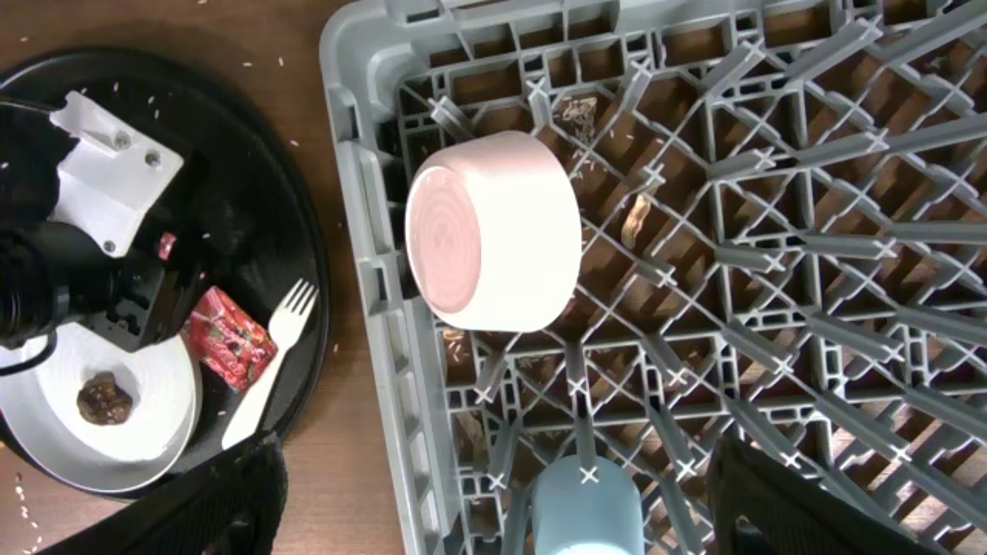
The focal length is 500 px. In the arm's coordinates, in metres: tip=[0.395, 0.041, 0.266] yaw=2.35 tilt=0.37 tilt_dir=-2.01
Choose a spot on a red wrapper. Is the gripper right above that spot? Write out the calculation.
Red wrapper: at (235, 347)
Where the gripper would land: (535, 316)
Gap right in the image ≈ -0.239 m
Gap up in the image ≈ -0.045 m
Image right, in the arm's axes = (cos(yaw), sin(yaw)) = (cos(2.35), sin(2.35)) = (-0.703, 0.711)
Image up, in the arm's axes = (-sin(yaw), cos(yaw)) = (-0.711, -0.703)
Move = gap right * image right + gap up * image up = -0.239 * (-0.703, 0.711) + (-0.045) * (-0.711, -0.703) = (0.200, -0.138) m
Target = tip + move = (0.395, 0.041) + (0.200, -0.138) = (0.595, -0.097) m
Length of the move = sqrt(0.200^2 + (-0.138)^2) = 0.243 m
Lined up (within 0.02 m)? 0.243 >= 0.02, so no
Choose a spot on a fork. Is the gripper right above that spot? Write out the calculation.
Fork: at (293, 310)
Where the gripper would land: (535, 316)
Gap right in the image ≈ -0.189 m
Gap up in the image ≈ -0.015 m
Image right, in the arm's axes = (cos(yaw), sin(yaw)) = (cos(2.35), sin(2.35)) = (-0.703, 0.711)
Image up, in the arm's axes = (-sin(yaw), cos(yaw)) = (-0.711, -0.703)
Move = gap right * image right + gap up * image up = -0.189 * (-0.703, 0.711) + (-0.015) * (-0.711, -0.703) = (0.144, -0.124) m
Target = tip + move = (0.395, 0.041) + (0.144, -0.124) = (0.539, -0.083) m
Length of the move = sqrt(0.144^2 + (-0.124)^2) = 0.190 m
Lined up (within 0.02 m)? 0.190 >= 0.02, so no
